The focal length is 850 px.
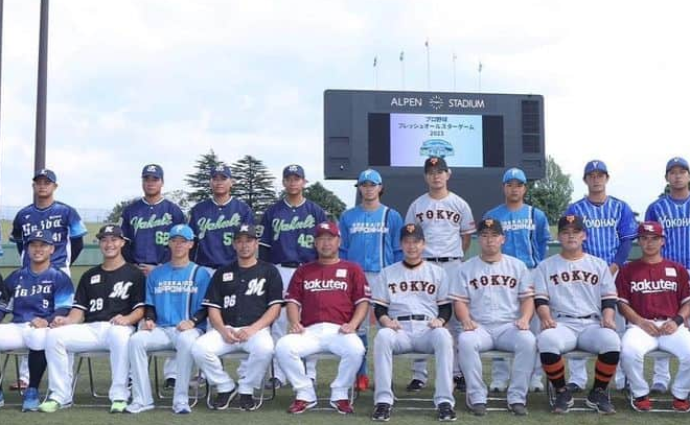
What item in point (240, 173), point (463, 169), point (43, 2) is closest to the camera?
point (463, 169)

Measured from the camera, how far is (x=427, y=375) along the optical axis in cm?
803

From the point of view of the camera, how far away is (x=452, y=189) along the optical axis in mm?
19936

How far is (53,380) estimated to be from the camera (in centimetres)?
660

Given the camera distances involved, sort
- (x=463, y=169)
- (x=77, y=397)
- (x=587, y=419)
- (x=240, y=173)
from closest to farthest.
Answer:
(x=587, y=419), (x=77, y=397), (x=463, y=169), (x=240, y=173)

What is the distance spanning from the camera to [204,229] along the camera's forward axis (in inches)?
310

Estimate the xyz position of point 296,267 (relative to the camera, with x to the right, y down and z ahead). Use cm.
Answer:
(-44, 50, 775)

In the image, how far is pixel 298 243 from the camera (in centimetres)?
774

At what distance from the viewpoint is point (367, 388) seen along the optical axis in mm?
7641

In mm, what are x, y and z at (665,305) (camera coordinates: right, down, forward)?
(2463, 714, 6501)

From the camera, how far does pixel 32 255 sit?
23.4 ft

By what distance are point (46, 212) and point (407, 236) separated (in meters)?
3.40

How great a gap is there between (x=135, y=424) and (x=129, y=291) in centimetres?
136

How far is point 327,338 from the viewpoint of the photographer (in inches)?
258

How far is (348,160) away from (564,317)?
13.3 metres

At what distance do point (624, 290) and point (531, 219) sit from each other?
41.4 inches

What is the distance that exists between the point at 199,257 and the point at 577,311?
3.44 m

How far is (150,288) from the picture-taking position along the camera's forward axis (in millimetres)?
7007

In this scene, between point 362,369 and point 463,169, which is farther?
point 463,169

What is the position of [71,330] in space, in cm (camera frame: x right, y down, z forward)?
(-214, 92, 671)

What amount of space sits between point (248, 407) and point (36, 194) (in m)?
2.97

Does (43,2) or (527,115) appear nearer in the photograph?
(527,115)

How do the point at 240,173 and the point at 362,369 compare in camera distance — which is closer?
the point at 362,369
